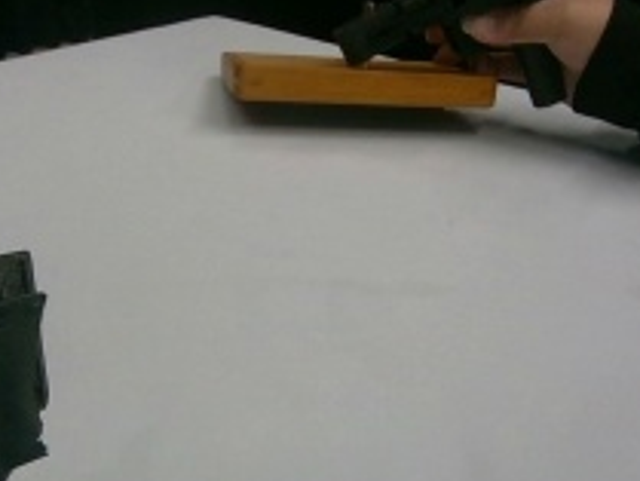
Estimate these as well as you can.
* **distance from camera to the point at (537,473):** 20.5 centimetres.
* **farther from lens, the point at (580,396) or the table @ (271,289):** The table @ (271,289).
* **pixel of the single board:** (332,81)
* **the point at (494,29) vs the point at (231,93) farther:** The point at (231,93).
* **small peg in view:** No.
